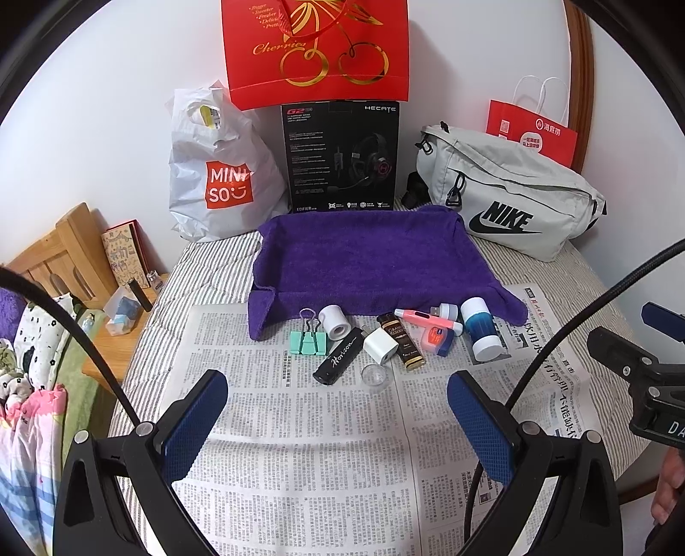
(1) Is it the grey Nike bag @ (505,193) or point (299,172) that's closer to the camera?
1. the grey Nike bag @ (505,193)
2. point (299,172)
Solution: 1
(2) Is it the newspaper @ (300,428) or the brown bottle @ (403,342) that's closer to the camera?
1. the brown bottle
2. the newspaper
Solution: 2
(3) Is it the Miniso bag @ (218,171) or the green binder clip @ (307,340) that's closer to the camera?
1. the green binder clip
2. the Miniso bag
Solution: 1
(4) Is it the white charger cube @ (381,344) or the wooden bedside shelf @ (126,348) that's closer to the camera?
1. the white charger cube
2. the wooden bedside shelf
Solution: 1
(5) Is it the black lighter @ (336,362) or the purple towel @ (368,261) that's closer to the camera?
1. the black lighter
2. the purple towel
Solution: 1
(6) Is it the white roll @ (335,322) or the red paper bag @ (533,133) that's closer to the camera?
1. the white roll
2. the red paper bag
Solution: 1
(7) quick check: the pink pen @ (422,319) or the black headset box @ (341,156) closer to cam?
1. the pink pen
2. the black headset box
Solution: 1
